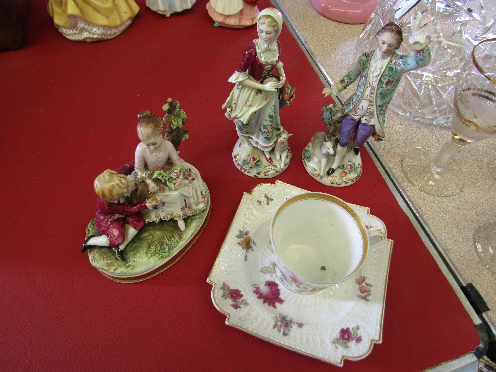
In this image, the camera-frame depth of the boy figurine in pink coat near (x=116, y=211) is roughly 30.8 cm.
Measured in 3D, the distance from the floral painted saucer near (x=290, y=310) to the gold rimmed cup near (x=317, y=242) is 6.1 cm.
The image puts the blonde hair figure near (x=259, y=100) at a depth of 34.3 cm.
